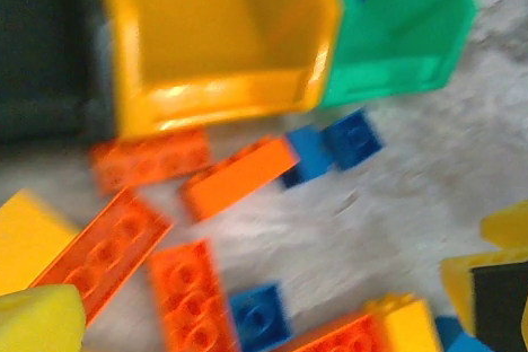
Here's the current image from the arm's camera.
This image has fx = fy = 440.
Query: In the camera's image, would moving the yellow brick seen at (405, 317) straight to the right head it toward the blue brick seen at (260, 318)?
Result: No
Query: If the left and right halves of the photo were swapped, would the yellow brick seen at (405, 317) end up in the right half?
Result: No
